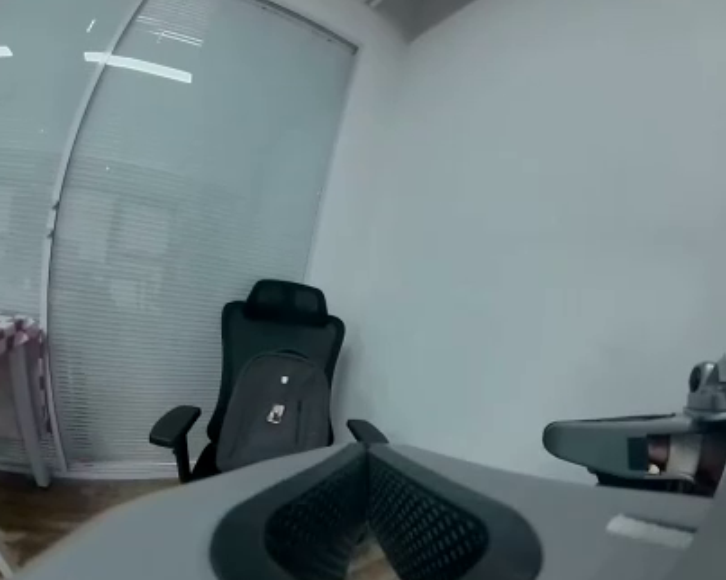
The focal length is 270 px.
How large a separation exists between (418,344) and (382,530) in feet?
3.337

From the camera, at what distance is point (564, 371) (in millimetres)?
624

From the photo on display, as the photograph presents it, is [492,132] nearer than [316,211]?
Yes

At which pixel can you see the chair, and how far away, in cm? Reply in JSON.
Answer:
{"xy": [260, 343], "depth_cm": 108.9}

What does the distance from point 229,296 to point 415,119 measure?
1241 mm

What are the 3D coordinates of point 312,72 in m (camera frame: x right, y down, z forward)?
(-0.255, -1.112, 1.195)

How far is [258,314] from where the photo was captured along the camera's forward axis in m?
1.111

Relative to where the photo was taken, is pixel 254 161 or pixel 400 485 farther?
pixel 254 161

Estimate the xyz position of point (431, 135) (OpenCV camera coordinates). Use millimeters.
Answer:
(313, -721, 1170)

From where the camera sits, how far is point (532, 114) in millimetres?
785

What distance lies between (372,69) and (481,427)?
6.087 ft

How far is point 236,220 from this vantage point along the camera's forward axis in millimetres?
1109

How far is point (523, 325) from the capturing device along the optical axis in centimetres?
74.8

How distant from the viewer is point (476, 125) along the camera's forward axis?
38.28 inches

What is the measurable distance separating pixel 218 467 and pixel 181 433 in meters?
0.174

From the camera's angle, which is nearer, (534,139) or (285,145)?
(534,139)

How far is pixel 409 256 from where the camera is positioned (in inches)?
46.31

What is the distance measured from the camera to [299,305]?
1.167 m

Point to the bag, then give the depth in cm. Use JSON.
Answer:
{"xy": [276, 400], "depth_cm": 86.4}
